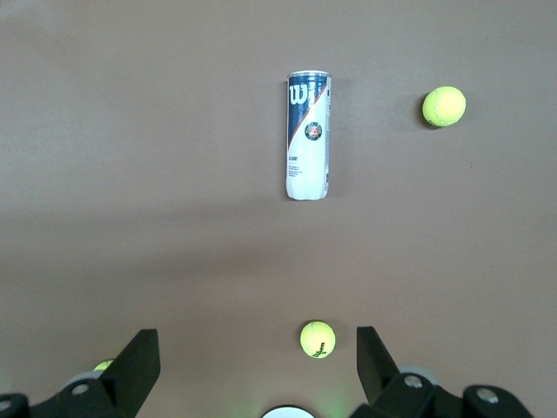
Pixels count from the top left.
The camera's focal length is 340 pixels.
What distance along the pointing axis separates the jaws from the can?
A: 10.4 inches B: 15.9 inches
B

Before approaching the can, how far must I move horizontally and vertically to be lined up?
A: right: 2.4 inches, then up: 6.8 inches B: left: 2.4 inches, then down: 6.8 inches C: right: 2.4 inches, then down: 6.8 inches D: left: 2.4 inches, then up: 6.8 inches
A

